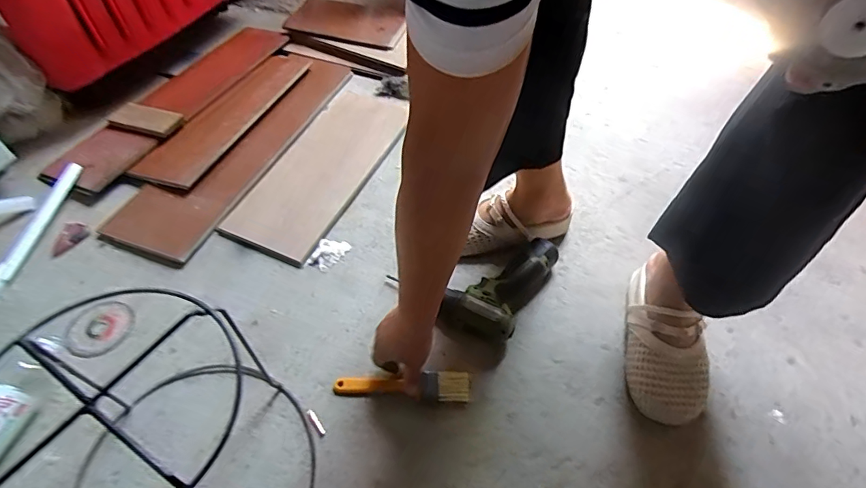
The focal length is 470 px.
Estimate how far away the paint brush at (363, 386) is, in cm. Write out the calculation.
Edges: (334, 382), (470, 387)
Physical size across the line of sight ~ 18.5 cm
Size in the image = sqrt((470 - 334)**2 + (387 - 382)**2) = 136 px
Depth = focal length * physical size / size in the image = 470 * 18.5 / 136 = 63.9 cm
